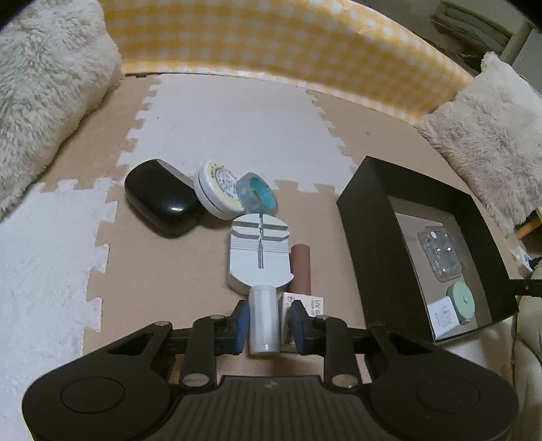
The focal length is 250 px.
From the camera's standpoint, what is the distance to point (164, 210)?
0.183 metres

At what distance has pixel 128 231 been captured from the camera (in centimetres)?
19.2

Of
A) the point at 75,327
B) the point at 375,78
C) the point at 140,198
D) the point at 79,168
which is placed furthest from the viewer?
the point at 375,78

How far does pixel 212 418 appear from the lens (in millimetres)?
47

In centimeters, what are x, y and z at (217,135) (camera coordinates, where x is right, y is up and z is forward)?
(-6.4, 13.9, 28.7)

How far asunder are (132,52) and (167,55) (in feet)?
0.231

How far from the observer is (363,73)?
16.02 inches

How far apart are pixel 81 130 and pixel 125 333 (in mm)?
271

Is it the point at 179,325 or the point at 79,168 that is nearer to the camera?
the point at 179,325

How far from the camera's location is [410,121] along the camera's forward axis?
52.0cm

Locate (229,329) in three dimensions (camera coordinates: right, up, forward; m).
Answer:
(-0.018, -0.036, 0.106)

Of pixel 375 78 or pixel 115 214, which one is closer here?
pixel 115 214

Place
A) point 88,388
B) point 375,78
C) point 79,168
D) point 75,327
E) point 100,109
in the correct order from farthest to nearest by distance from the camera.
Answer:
1. point 375,78
2. point 100,109
3. point 79,168
4. point 75,327
5. point 88,388

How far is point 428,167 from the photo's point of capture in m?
0.420

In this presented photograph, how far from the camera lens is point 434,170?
0.422 meters

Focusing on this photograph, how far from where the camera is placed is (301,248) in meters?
0.208

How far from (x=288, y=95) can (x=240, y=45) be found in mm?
132

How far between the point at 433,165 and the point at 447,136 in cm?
12.3

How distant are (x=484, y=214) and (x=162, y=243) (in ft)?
2.048

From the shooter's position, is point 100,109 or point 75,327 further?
point 100,109

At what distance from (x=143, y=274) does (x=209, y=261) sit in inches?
2.16

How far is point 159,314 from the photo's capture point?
167 millimetres

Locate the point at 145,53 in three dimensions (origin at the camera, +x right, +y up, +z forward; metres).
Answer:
(-0.228, 0.354, 0.316)
